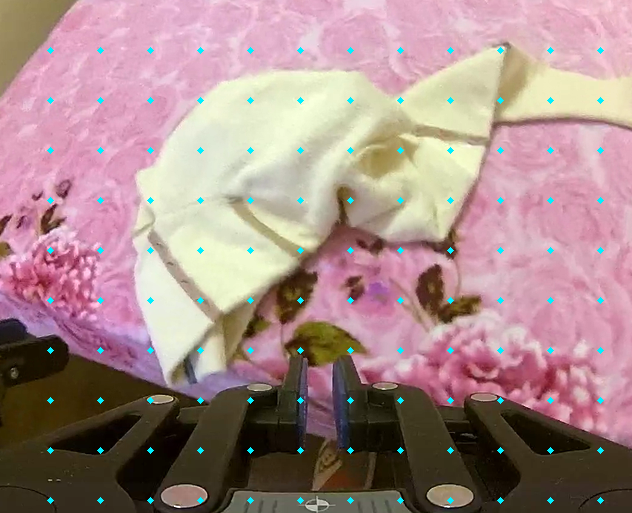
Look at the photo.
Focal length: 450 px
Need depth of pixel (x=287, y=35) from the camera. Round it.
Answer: Approximately 27in
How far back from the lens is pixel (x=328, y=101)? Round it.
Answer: Approximately 17in
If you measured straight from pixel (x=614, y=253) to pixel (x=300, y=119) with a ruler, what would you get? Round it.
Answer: Approximately 14in
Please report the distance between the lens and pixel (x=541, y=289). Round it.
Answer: Approximately 16in
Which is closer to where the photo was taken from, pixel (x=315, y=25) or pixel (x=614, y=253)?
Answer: Pixel (x=614, y=253)
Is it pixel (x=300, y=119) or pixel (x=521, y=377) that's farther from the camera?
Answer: Pixel (x=300, y=119)
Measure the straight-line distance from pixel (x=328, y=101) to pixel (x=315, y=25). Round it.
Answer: Approximately 13in
